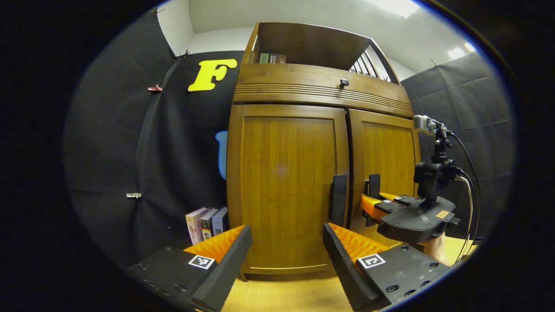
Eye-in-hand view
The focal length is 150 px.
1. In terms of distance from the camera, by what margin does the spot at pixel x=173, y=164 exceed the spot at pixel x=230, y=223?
about 39.1cm
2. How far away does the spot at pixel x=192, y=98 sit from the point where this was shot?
about 74.7cm
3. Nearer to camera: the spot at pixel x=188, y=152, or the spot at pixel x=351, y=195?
the spot at pixel x=351, y=195
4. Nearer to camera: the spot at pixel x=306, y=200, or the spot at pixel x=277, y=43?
the spot at pixel x=306, y=200
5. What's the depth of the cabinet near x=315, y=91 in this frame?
about 34.5cm
